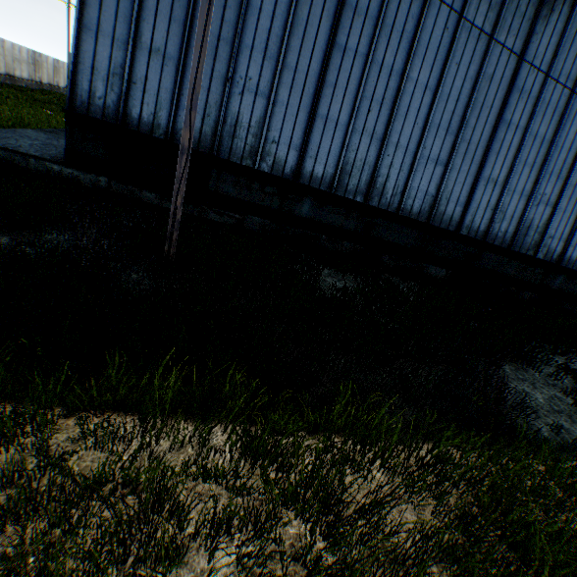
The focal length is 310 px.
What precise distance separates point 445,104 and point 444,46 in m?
1.86

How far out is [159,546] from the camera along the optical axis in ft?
8.73

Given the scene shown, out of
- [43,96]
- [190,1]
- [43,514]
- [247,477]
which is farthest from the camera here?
[43,96]

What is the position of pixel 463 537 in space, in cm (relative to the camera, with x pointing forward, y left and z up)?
(350, -201, -285)

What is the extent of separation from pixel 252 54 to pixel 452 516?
12.5 meters

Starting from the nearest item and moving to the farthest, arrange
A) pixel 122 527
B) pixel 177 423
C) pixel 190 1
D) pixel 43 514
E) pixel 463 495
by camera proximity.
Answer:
1. pixel 122 527
2. pixel 43 514
3. pixel 177 423
4. pixel 463 495
5. pixel 190 1

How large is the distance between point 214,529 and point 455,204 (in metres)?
13.7

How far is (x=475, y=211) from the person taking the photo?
13.0 meters

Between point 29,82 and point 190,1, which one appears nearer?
point 190,1

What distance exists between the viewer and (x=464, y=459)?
4.13m

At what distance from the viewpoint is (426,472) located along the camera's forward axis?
3905 mm

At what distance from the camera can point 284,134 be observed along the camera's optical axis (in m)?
10.9

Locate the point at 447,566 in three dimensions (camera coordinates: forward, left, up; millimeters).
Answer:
(3166, -1655, -2881)

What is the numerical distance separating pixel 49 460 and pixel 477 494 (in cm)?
486

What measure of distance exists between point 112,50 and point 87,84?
1240mm

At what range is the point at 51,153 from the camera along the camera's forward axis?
10.6 m

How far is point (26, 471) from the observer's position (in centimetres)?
269

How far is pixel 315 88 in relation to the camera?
424 inches

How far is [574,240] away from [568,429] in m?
12.2

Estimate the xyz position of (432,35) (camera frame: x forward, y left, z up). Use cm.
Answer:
(1107, -507, 888)

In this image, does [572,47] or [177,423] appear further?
[572,47]

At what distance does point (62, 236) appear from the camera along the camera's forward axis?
7148 mm
